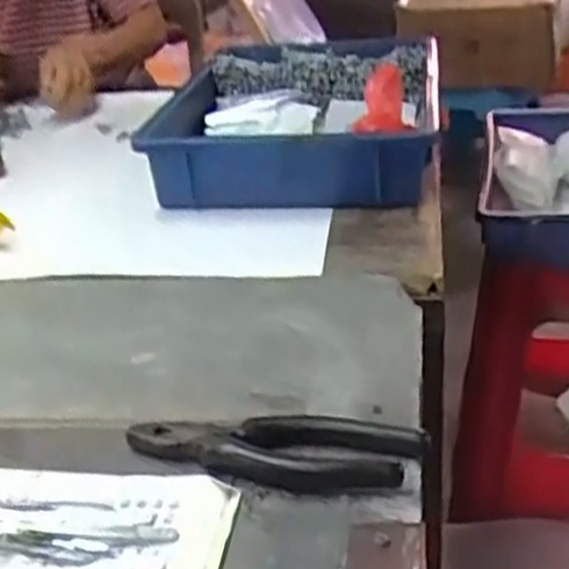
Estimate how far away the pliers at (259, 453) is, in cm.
47.9
